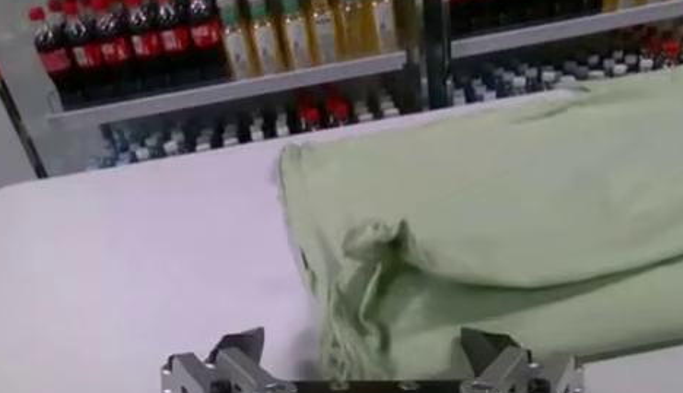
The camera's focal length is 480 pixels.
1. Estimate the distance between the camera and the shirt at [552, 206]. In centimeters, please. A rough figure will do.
From where the picture was taken, the shirt at [552, 206] is about 35cm away.
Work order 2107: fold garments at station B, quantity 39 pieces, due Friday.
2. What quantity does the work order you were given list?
The work order lists a quantity of 39 pieces.
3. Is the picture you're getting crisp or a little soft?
The picture is a little soft, with fine details such as the label text blurred.
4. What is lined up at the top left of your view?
A row of bottles of dark drink with red caps and red labels is lined up on a shelf there.
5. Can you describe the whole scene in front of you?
A piece of light green fabric lies rumpled on a white surface, with the jaws of my gripper at the bottom edge of the view. Behind the surface are shelves stocked with rows of bottled drinks.
